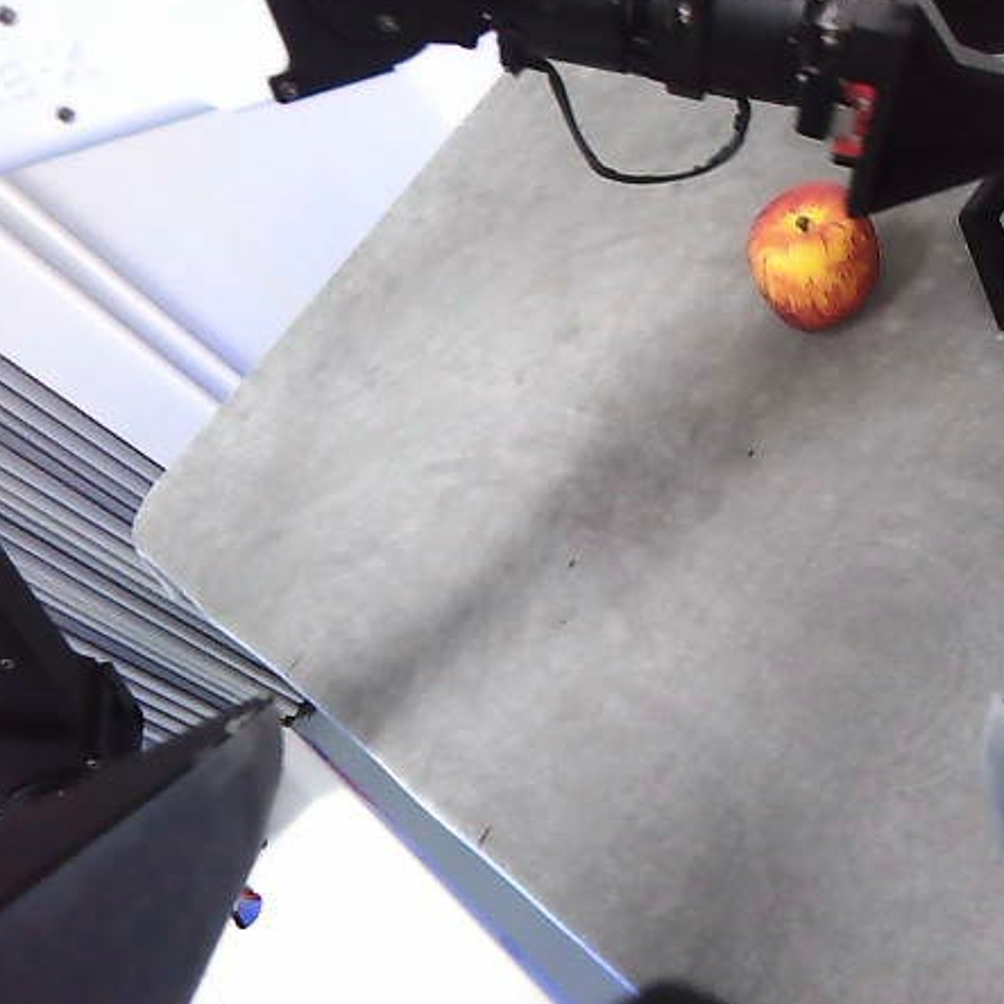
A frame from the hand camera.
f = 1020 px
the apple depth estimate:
0.538 metres
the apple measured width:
0.069 metres
